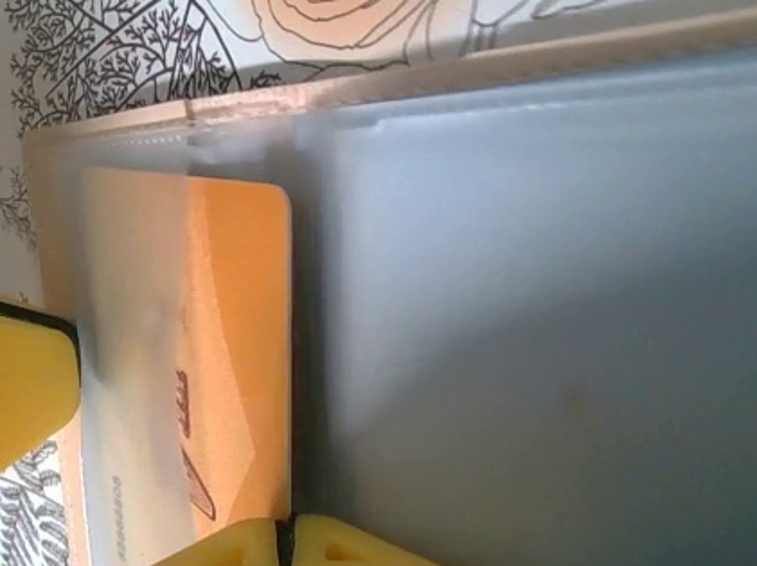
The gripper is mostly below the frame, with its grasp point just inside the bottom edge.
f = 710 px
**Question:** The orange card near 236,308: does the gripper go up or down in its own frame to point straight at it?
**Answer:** Up

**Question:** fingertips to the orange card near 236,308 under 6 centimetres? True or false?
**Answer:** True

